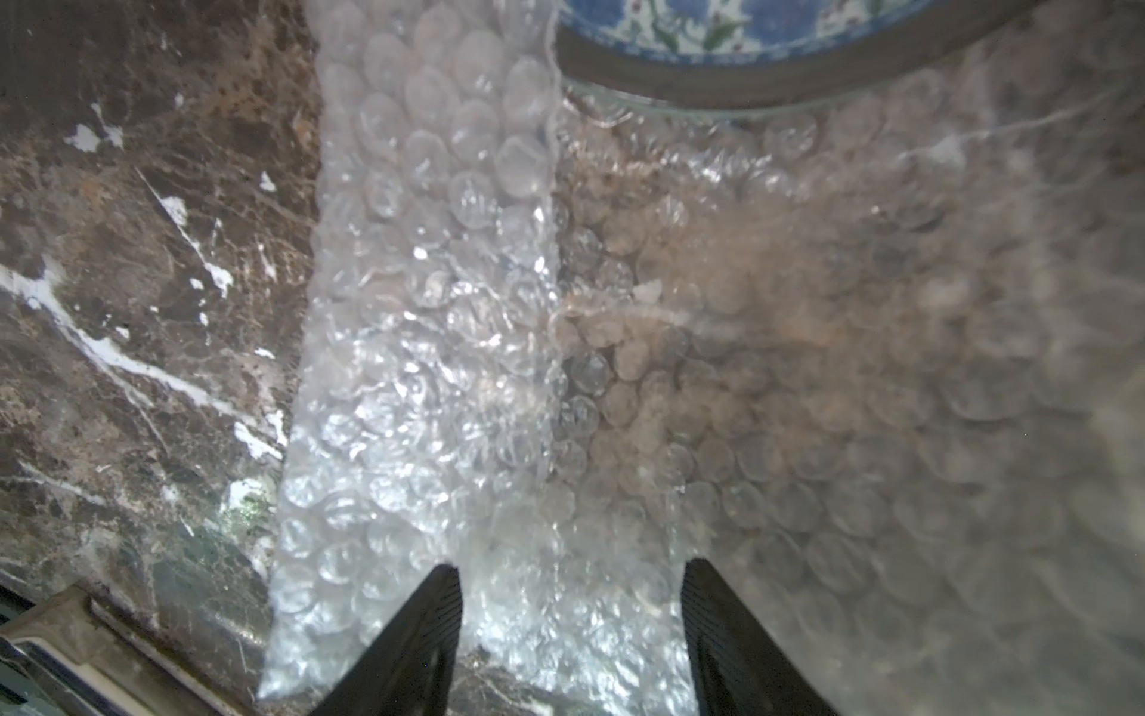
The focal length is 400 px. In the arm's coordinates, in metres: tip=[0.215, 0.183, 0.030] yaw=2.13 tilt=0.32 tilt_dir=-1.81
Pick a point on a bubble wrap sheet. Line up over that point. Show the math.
Bubble wrap sheet: pixel (785, 354)
Spot straight below the gripper: (590, 523)
Error right in the image ≈ 0.046 m
Error up in the image ≈ 0.050 m
Image right, in the arm's axes = (cos(yaw), sin(yaw)) = (cos(2.13), sin(2.13)) = (-0.531, 0.848)
Image up, in the arm's axes = (-sin(yaw), cos(yaw)) = (-0.848, -0.531)
Move = error right · image right + error up · image up = 0.046 · (-0.531, 0.848) + 0.050 · (-0.848, -0.531) = (-0.067, 0.012) m
Goal = tip + move = (0.215, 0.183) + (-0.067, 0.012) = (0.148, 0.195) m
Length of the move = √((-0.067)² + 0.012²) = 0.068 m
Lined up before the move (within 0.02 m)? 0.068 ≥ 0.02, so no
